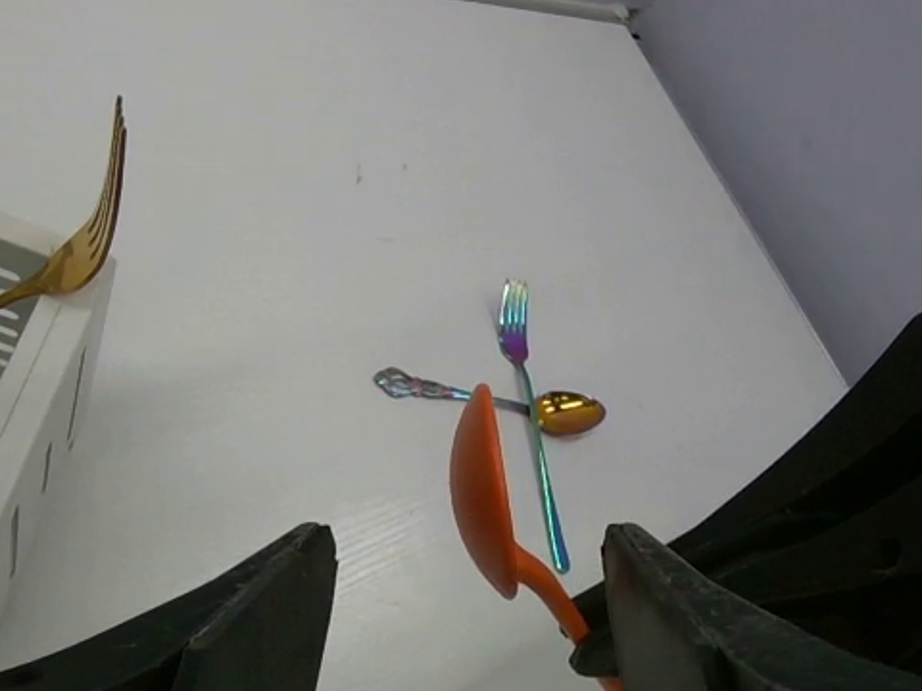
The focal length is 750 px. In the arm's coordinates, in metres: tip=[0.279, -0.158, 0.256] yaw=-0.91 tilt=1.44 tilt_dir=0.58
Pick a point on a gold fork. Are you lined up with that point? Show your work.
Gold fork: at (75, 262)
Spot straight below the gripper: (467, 532)
Offset right in the picture ~ -0.093 m
Offset up in the picture ~ 0.115 m
Picture right, in the arm's axes = (cos(yaw), sin(yaw)) = (cos(-0.91), sin(-0.91)) = (0.614, -0.790)
Picture up, in the arm's axes = (-sin(yaw), cos(yaw)) = (0.790, 0.614)
Move = offset right * picture right + offset up * picture up = -0.093 * (0.614, -0.790) + 0.115 * (0.790, 0.614) = (0.034, 0.144) m
New position = tip + move = (0.279, -0.158) + (0.034, 0.144) = (0.313, -0.014) m
Length of the move = sqrt(0.034**2 + 0.144**2) = 0.148 m
Lined up (within 0.02 m)? 0.148 >= 0.02, so no
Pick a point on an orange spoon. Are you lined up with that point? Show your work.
Orange spoon: at (477, 463)
Spot straight below the gripper: (467, 532)
Offset right in the picture ~ -0.005 m
Offset up in the picture ~ 0.009 m
Picture right, in the arm's axes = (cos(yaw), sin(yaw)) = (cos(-0.91), sin(-0.91)) = (0.614, -0.790)
Picture up, in the arm's axes = (-sin(yaw), cos(yaw)) = (0.790, 0.614)
Move = offset right * picture right + offset up * picture up = -0.005 * (0.614, -0.790) + 0.009 * (0.790, 0.614) = (0.004, 0.009) m
New position = tip + move = (0.279, -0.158) + (0.004, 0.009) = (0.283, -0.149) m
Length of the move = sqrt(0.004**2 + 0.009**2) = 0.010 m
Lined up (within 0.02 m)? 0.010 < 0.02, so yes
